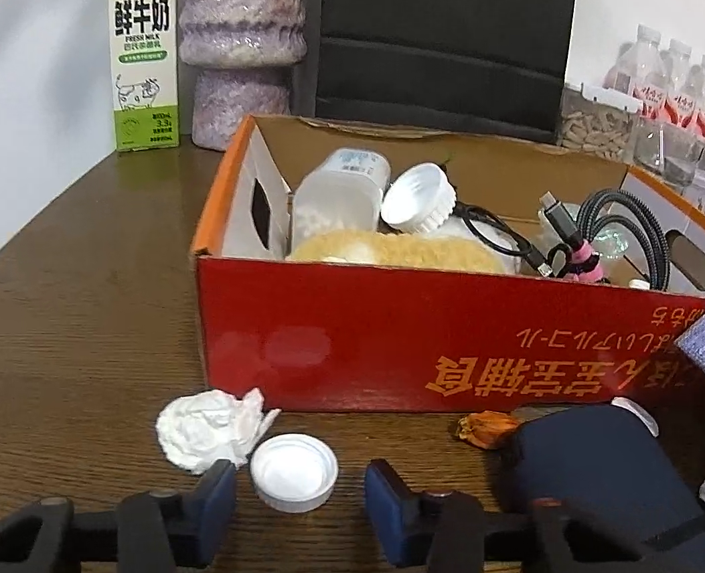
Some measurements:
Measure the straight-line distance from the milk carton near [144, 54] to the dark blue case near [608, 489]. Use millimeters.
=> Roughly 543 millimeters in a straight line.
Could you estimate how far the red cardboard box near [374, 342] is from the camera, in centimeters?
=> That's 18.0 centimeters.
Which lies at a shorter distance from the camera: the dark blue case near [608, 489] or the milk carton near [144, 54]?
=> The dark blue case is in front.
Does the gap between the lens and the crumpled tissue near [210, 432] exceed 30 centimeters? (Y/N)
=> N
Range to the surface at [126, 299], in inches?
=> 10.3 inches.
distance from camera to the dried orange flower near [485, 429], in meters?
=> That's 0.190 meters.
